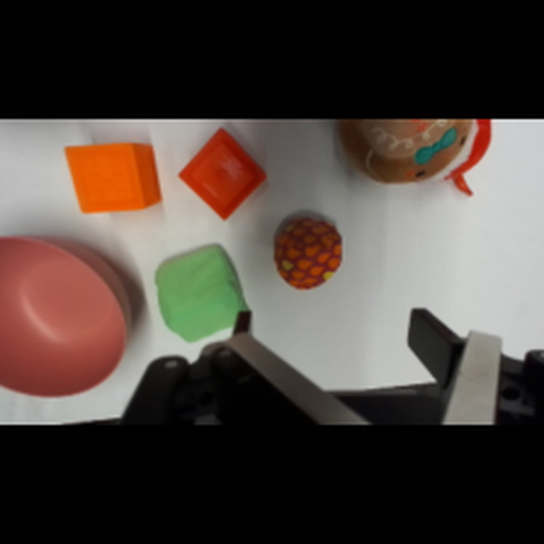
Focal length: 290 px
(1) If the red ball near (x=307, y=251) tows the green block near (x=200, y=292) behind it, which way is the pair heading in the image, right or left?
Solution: right
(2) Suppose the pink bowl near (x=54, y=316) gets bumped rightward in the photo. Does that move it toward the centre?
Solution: yes
